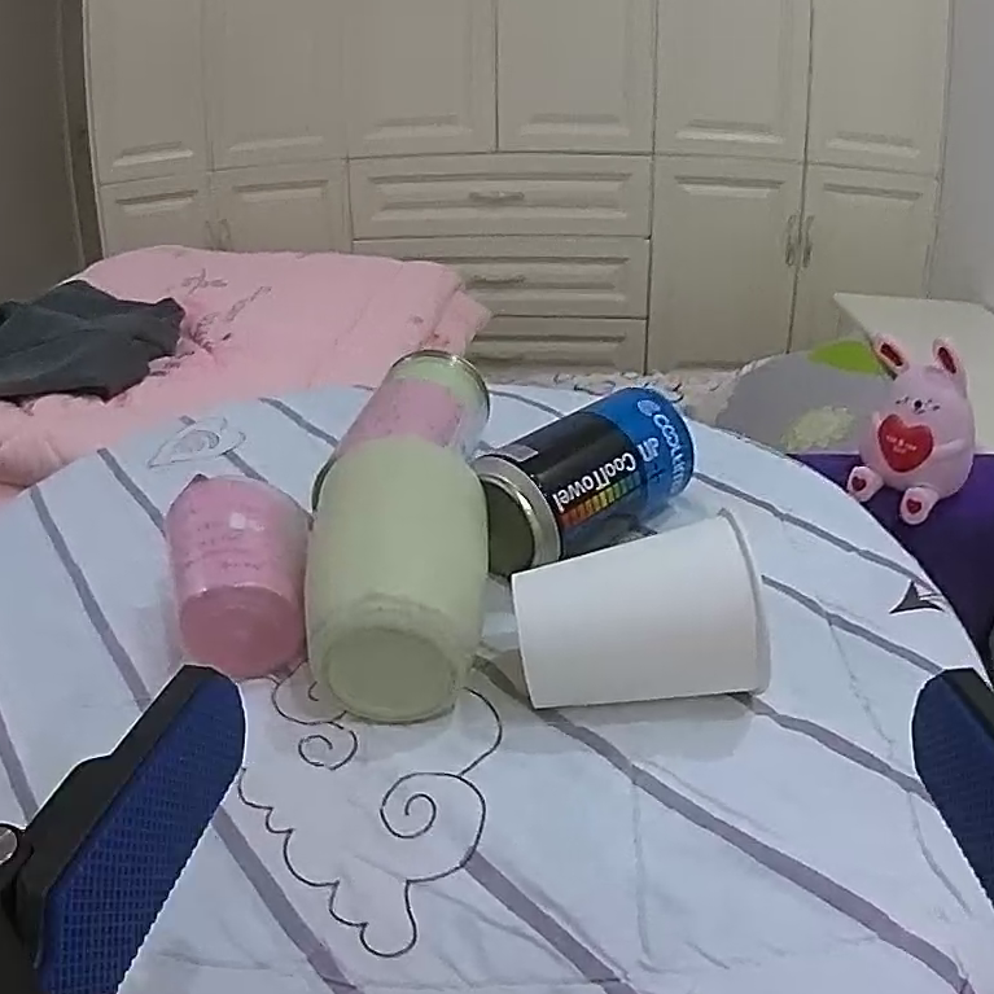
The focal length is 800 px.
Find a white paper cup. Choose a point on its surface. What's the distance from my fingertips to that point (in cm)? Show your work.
Where the fingertips would meet: pixel (581, 670), depth ~ 12.9 cm
White paper cup: pixel (657, 616), depth ~ 27.1 cm
Forward = object depth - fingertip depth = 27.1 - 12.9 = 14.2 cm
Right of the fingertips ~ 2.7 cm
Down from the fingertips ~ 2.1 cm
Straight-line distance = sqrt(forward**2 + right**2 + down**2) = sqrt(14.2**2 + 2.7**2 + 2.1**2) = 14.6 cm
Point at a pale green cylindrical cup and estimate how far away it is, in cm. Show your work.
Position in the image: (398, 546)
Opposite edges: (305, 569), (482, 589)
Size in pixels = sqrt((482 - 305)**2 + (589 - 569)**2) = 178 px
Real size ~ 6.9 cm
Depth = focal length * real size / size in pixels = 800 * 6.9 / 178 = 31.0 cm
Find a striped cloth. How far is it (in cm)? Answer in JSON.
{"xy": [499, 973], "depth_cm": 19.3}
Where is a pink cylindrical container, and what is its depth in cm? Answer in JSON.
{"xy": [233, 534], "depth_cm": 30.8}
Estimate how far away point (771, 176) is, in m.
1.944
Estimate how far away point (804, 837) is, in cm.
23.5
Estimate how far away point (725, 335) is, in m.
2.131
